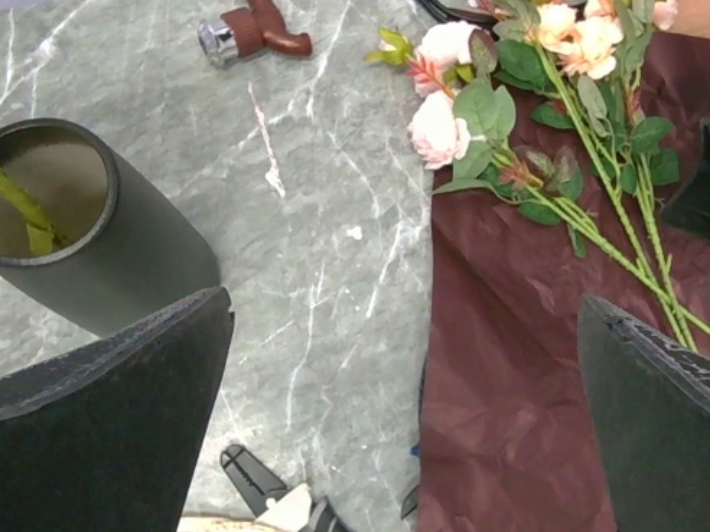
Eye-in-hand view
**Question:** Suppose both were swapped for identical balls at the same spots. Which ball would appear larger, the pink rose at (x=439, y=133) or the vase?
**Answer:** the vase

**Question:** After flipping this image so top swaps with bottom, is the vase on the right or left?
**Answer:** left

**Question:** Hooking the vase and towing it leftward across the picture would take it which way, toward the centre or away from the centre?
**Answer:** away from the centre

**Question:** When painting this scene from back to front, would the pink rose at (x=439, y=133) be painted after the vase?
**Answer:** no

